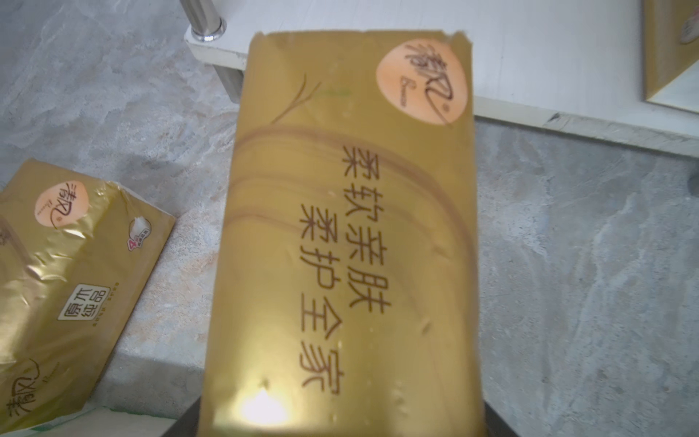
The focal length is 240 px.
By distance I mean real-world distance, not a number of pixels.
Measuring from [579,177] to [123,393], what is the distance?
0.440 m

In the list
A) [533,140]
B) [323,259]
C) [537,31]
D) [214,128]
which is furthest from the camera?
[214,128]

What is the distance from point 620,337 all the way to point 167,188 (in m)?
0.423

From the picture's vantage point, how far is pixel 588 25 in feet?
0.652

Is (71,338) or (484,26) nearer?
(71,338)

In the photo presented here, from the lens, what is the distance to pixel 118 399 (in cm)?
19.9

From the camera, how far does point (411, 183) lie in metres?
0.064

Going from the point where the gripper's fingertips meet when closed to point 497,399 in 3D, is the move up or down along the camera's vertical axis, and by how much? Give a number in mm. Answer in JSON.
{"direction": "down", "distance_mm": 68}

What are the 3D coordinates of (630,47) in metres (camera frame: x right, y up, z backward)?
(0.226, 0.132, -0.191)

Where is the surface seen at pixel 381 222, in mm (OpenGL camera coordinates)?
(11, 2, -62)

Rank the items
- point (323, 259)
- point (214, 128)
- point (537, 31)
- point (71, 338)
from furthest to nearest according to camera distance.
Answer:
point (214, 128) → point (537, 31) → point (71, 338) → point (323, 259)

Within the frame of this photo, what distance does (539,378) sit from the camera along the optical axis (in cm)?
18.6

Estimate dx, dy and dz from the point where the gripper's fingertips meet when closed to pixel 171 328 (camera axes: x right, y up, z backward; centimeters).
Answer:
(-14.7, -2.9, -11.9)

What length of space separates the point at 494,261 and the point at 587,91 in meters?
0.134

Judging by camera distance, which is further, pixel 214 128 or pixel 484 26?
pixel 214 128

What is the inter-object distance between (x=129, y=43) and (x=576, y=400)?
0.593 m

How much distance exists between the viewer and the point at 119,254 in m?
0.188

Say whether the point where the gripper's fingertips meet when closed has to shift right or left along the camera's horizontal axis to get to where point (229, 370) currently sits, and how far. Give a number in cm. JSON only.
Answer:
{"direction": "left", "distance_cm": 2.5}

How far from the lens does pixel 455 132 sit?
69 mm

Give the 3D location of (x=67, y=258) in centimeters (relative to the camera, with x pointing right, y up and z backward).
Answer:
(-17.3, -1.7, -15.6)

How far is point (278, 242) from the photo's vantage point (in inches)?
2.33

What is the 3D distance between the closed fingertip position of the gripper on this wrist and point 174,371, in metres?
0.183

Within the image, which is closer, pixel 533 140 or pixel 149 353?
pixel 149 353

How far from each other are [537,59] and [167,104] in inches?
14.70

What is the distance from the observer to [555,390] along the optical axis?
0.602 ft

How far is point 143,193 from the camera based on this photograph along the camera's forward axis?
25.8cm

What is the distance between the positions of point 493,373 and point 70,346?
1.018ft
